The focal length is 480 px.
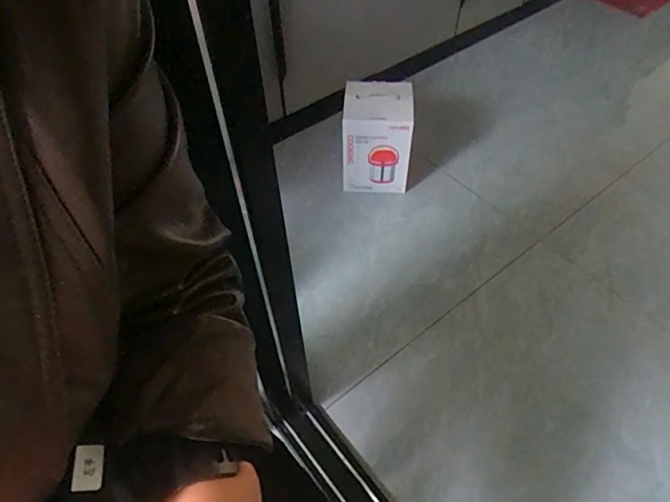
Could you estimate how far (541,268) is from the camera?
1.194 meters

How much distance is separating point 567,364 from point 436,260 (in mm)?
382

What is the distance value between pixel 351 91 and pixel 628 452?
102.5 centimetres

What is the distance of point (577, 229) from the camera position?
48.97 inches

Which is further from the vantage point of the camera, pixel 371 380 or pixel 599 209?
pixel 599 209

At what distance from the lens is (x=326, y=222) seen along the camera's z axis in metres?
1.287

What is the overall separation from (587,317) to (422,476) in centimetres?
55.1

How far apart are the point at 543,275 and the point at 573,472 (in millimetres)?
455

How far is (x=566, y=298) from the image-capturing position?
1149mm

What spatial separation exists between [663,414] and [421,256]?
614mm

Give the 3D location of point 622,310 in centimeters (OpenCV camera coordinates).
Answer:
(68.5, 14.2, 113.9)

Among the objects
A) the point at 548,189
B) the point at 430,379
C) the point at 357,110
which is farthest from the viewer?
the point at 548,189

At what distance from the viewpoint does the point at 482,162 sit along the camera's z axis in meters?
1.435

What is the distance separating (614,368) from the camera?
41.41 inches

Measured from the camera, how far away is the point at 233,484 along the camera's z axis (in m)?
0.240

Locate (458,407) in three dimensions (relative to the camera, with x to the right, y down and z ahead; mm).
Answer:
(256, 324, 991)

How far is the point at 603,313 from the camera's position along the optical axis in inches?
44.31

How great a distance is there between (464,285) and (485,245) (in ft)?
0.483

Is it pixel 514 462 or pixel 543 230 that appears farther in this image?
pixel 543 230

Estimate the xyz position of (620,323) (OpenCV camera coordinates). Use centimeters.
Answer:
(66.7, 16.9, 111.5)

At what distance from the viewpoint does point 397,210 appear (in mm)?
1340

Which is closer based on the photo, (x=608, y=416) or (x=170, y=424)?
(x=170, y=424)

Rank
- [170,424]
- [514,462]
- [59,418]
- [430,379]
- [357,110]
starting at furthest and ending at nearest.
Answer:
[357,110] → [430,379] → [514,462] → [170,424] → [59,418]
